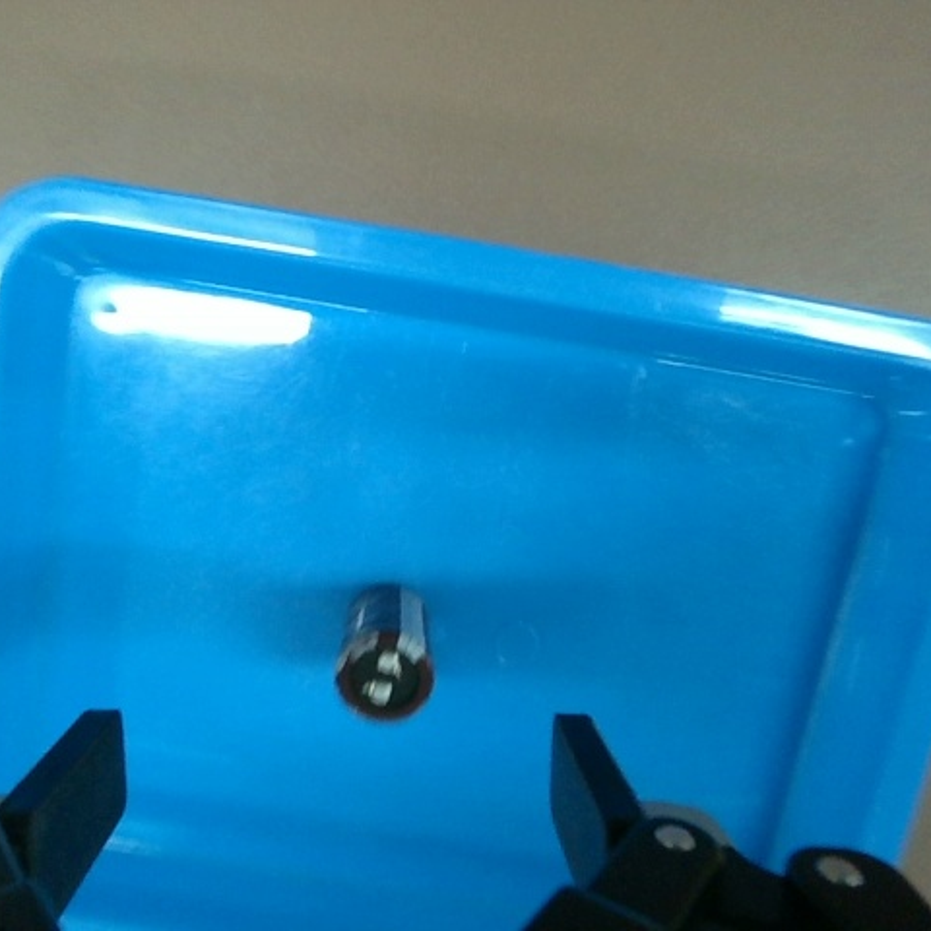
> how far should the hand go to the side and up or down to be in front of the blue tray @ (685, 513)
12 cm to the right, 4 cm up
